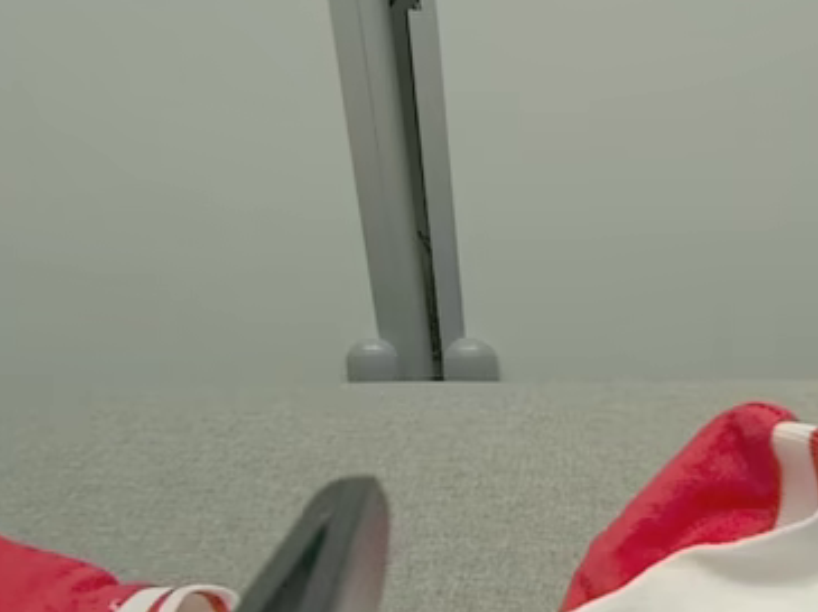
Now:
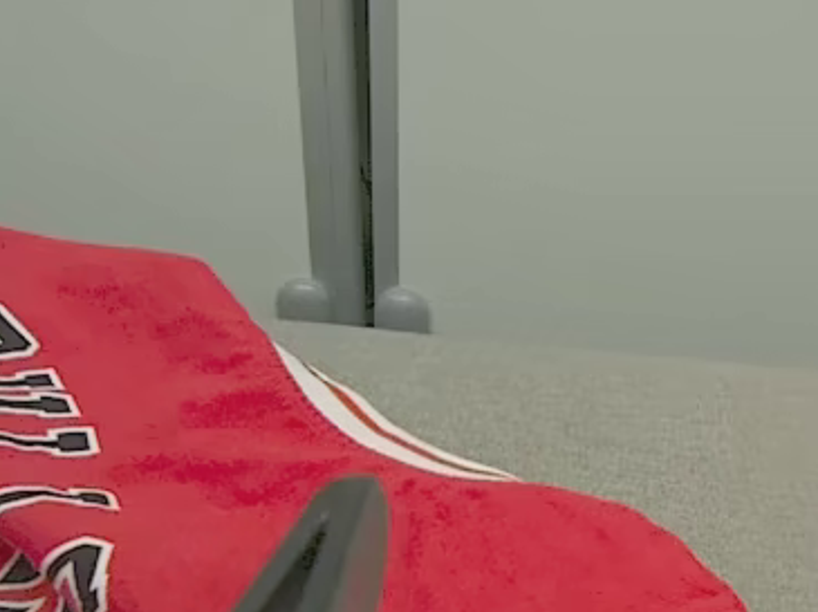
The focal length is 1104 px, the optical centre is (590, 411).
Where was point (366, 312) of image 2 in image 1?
[434, 366]
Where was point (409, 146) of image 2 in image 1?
[462, 198]
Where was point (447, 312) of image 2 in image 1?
[514, 358]
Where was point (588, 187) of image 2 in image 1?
[642, 219]
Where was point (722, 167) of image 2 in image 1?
[775, 184]
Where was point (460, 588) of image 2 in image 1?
out of view
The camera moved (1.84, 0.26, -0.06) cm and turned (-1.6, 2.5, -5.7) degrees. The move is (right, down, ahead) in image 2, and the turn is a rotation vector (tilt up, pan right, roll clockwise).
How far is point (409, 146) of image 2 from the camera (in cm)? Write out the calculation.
Match in image 1: (462, 198)
Lens distortion: small
Corrected for the turn = (462, 198) rotated by (1.6, -2.5, 5.7) degrees = (436, 150)
Shift in x = 436 - 409 = 27 px
Pixels from centre = 436 - 590 = -154 px
Depth = (focal length · move right - pixels from centre · move ahead) / shift = (1104 · 1.84 - (-154) · (-0.06)) / 27 = (2031.36 - 9.24) / 27 = 2022.12 / 27 = 74.9 cm
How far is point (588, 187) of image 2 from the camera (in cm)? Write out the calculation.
Match in image 1: (642, 219)
Lens distortion: small
Corrected for the turn = (642, 219) rotated by (1.6, -2.5, 5.7) degrees = (614, 191)
Shift in x = 614 - 588 = 26 px
Pixels from centre = 614 - 590 = 24 px
Depth = (focal length · move right - pixels from centre · move ahead) / shift = (1104 · 1.84 - 24 · (-0.06)) / 26 = (2031.36 - (-1.44)) / 26 = 2032.8 / 26 = 78.2 cm
